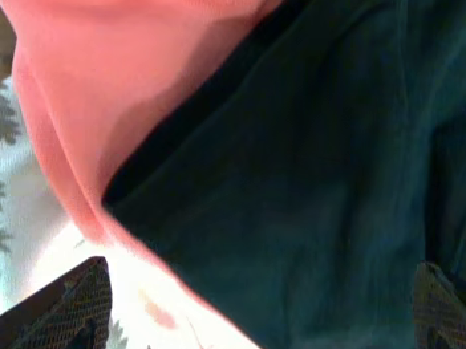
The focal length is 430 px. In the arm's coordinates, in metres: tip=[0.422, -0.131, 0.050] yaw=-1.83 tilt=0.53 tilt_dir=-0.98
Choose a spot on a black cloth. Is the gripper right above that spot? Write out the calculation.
Black cloth: pixel (438, 120)
Where the gripper would land: (228, 258)
Gap right in the picture ≈ 0.061 m
Gap up in the picture ≈ 0.038 m
Picture right, in the arm's axes = (cos(yaw), sin(yaw)) = (cos(-1.83), sin(-1.83)) = (-0.256, -0.967)
Picture up, in the arm's axes = (-sin(yaw), cos(yaw)) = (0.967, -0.256)
Move = gap right × picture right + gap up × picture up = 0.061 × (-0.256, -0.967) + 0.038 × (0.967, -0.256) = (0.021, -0.069) m
New position = tip + move = (0.422, -0.131) + (0.021, -0.069) = (0.443, -0.200) m
Distance to move = √(0.021² + (-0.069)²) = 0.072 m
Lined up (within 0.02 m)? 0.072 ≥ 0.02, so no
